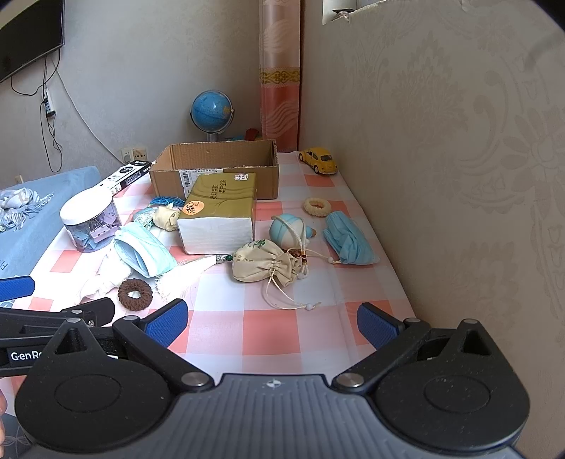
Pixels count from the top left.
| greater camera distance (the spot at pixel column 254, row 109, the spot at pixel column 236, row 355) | spot at pixel column 254, row 109 |
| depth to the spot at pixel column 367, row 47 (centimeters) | 33.5 |
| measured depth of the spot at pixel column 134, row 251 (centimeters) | 28.8 |
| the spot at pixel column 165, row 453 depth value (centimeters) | 3.2 |
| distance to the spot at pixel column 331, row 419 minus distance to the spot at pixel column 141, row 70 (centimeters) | -101.1 |
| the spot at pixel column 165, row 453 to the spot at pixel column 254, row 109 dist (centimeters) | 146.5 |
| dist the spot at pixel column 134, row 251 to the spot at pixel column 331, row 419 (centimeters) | 30.6 |
